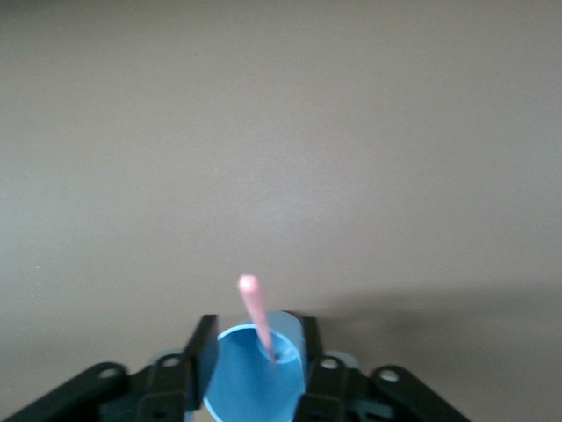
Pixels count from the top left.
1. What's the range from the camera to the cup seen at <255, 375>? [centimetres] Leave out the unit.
27.8
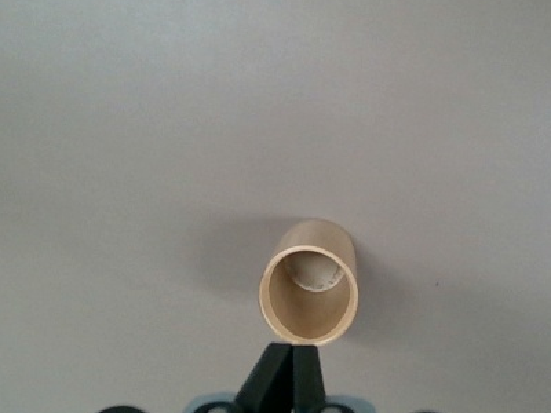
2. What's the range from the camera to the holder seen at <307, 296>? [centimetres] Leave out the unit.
54.9
